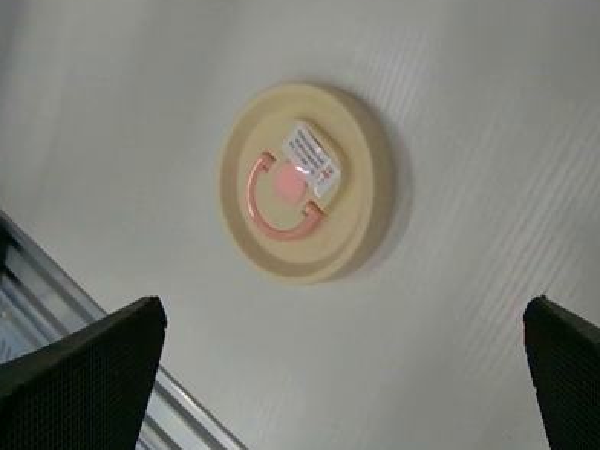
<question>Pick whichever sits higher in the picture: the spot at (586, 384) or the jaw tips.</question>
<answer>the jaw tips</answer>
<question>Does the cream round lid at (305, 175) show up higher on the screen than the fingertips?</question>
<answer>yes</answer>
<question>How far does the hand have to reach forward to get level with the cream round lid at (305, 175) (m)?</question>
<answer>0.156</answer>
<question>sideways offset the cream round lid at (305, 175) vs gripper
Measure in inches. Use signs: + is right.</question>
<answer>-0.9</answer>
